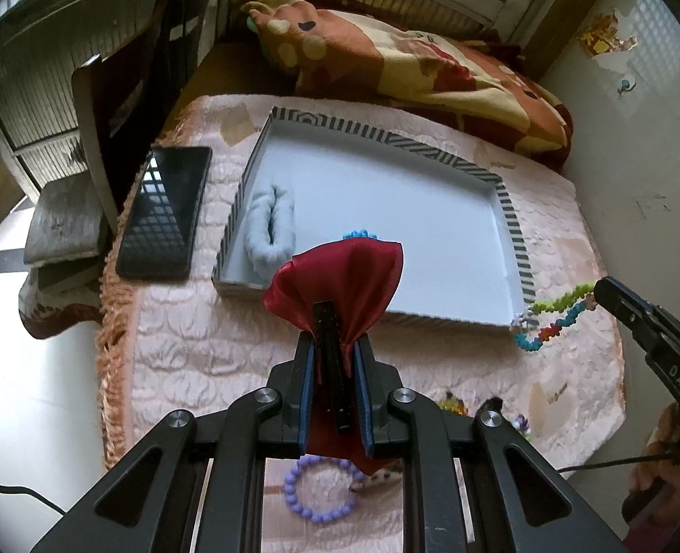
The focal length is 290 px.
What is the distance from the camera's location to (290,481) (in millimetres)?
175

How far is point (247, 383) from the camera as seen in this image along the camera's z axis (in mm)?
203

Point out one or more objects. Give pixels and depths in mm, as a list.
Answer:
- red satin hair bow (335, 272): 117 mm

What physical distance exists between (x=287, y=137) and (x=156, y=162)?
155mm

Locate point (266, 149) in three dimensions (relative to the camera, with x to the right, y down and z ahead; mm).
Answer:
(-83, -144, 295)

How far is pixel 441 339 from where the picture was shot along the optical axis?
0.260 m

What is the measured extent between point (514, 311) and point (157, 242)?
0.384 metres

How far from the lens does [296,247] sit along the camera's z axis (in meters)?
0.256

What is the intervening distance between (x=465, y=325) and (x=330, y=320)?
0.175 meters

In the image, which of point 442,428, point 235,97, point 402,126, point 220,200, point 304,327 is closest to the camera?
point 442,428

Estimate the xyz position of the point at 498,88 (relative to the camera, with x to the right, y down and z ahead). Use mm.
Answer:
(273, -317, 353)

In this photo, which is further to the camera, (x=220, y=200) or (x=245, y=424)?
(x=220, y=200)

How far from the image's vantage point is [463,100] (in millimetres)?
353

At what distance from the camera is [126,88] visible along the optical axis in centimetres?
24.6

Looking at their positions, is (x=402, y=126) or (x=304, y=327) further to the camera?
(x=402, y=126)

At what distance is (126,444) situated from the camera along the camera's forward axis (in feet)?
0.486

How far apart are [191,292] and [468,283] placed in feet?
0.907

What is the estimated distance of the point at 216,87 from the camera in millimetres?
341
